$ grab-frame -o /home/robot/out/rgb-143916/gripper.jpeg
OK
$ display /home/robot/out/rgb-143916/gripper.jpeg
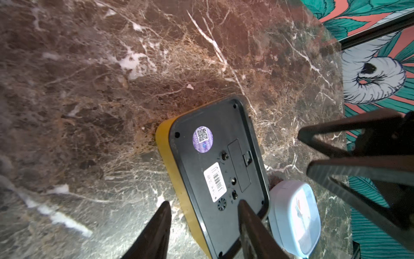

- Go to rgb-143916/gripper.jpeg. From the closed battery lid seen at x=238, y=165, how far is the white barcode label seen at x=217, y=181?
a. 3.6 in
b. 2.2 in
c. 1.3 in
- c. 1.3 in
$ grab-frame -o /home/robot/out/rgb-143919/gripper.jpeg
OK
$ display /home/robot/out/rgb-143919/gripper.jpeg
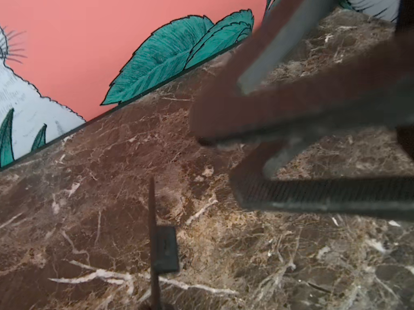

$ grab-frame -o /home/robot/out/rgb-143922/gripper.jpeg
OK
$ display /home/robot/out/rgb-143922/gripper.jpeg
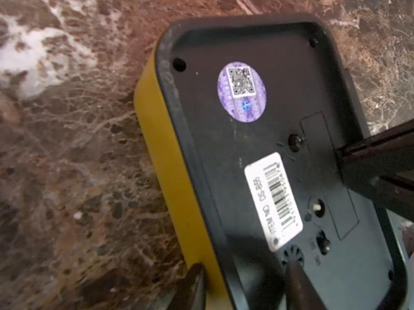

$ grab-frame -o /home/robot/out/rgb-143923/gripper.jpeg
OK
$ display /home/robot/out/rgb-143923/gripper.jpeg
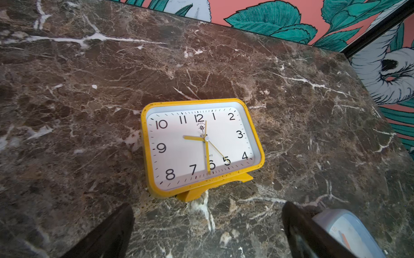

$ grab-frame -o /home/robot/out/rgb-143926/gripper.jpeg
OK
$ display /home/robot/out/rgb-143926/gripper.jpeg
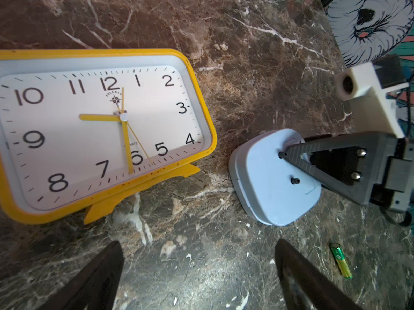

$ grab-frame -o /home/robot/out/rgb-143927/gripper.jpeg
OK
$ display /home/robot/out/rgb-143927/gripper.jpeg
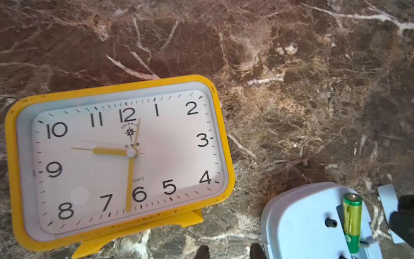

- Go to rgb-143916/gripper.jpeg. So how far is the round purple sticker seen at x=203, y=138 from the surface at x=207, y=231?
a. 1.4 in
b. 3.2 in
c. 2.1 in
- b. 3.2 in
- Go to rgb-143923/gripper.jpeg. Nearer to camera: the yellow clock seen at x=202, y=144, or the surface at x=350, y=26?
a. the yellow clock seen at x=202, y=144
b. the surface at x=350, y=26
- a. the yellow clock seen at x=202, y=144
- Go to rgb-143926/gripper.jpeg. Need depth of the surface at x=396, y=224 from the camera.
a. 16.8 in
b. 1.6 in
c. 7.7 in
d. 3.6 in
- a. 16.8 in
